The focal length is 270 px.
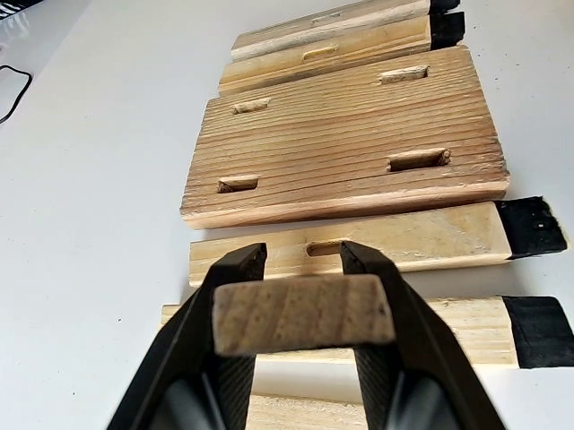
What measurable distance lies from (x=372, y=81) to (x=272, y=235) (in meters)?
0.136

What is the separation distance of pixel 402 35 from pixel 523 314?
0.729 feet

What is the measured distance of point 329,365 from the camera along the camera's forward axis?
0.502ft

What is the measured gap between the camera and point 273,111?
21.5 centimetres

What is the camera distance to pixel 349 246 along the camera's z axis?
93mm

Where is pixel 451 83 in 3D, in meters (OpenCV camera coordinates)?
(0.105, -0.099, 0.182)

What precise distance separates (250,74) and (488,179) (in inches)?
8.56

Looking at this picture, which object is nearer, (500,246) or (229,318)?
(229,318)

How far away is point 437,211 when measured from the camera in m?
0.154

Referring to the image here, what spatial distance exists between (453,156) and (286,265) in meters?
0.118

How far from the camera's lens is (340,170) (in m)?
0.175

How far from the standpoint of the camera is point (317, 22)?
0.268m

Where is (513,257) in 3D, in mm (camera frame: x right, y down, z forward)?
(116, 13, 144)

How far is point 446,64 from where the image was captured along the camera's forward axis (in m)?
0.191

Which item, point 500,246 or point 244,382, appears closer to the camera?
point 244,382

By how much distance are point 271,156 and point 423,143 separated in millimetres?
100

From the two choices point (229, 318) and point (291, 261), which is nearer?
point (229, 318)

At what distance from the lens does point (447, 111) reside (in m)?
0.173

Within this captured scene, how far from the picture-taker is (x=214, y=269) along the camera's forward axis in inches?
3.00

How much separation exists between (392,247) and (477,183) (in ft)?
0.195

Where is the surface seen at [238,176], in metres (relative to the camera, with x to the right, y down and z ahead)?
(-0.041, -0.040, 0.196)
